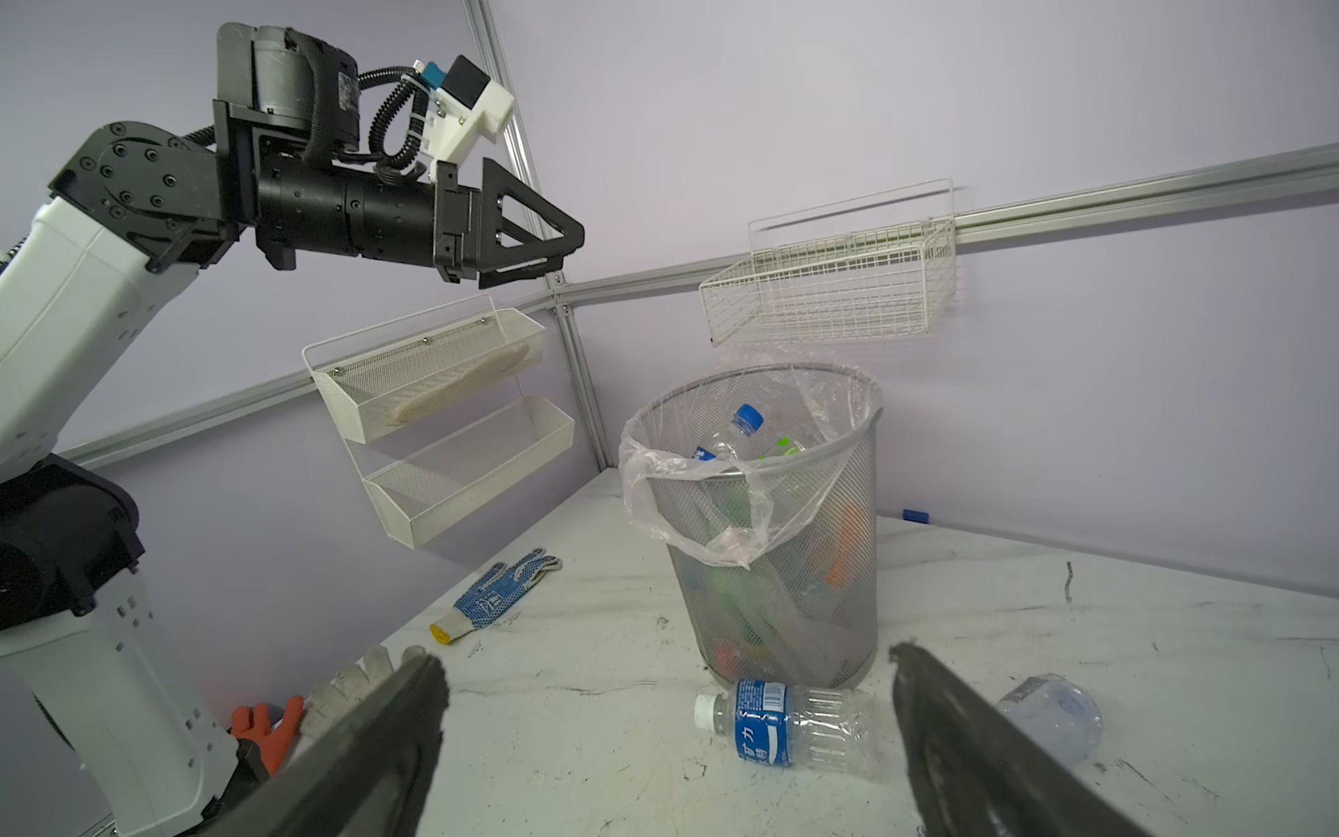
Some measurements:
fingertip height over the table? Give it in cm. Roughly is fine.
39 centimetres
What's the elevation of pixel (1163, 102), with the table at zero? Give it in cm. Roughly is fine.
46 centimetres
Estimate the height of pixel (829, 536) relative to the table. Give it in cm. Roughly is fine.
20 centimetres
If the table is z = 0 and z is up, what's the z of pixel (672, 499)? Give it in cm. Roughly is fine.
27 centimetres
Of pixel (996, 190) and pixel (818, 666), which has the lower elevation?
Pixel (818, 666)
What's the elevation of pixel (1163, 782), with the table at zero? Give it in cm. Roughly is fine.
0 centimetres
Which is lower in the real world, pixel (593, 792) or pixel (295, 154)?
Pixel (593, 792)
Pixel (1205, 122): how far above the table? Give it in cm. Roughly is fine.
43 centimetres
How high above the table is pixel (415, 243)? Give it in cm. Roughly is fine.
49 centimetres
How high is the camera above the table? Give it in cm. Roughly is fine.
46 centimetres
